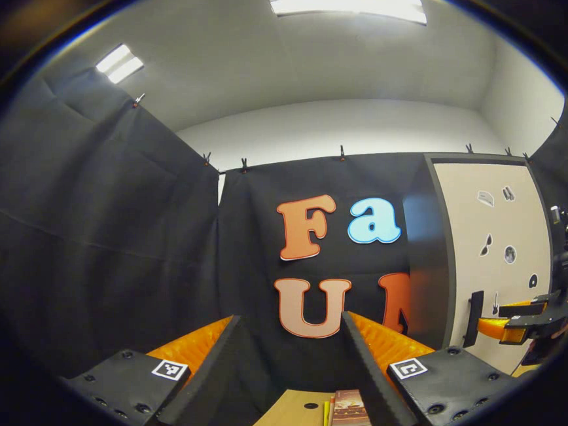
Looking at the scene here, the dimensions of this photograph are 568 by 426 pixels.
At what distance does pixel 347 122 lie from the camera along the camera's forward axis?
190.6 cm

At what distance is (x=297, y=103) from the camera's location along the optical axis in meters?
2.163

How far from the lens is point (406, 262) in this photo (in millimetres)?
691

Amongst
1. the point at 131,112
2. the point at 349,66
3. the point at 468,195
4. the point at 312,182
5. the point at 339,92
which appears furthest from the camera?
the point at 339,92

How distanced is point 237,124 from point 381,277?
2345 millimetres

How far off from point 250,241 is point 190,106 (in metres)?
2.259

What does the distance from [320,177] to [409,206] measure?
1.552 ft

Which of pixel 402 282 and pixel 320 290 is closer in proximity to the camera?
pixel 402 282

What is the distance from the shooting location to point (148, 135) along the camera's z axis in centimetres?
69.0

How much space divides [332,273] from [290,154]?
1.453 meters

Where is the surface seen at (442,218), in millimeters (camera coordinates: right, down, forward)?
(351, 12, 366)

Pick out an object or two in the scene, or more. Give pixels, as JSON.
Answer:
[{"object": "reddish cover", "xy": [349, 411]}, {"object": "handle", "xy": [473, 319]}]

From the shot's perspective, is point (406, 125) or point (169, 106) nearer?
point (406, 125)

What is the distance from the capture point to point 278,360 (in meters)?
0.733

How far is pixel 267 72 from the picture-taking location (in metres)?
1.675

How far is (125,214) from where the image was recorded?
561 millimetres

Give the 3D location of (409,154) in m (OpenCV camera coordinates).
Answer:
(0.640, -0.347, 0.898)

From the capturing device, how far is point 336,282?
0.759 metres
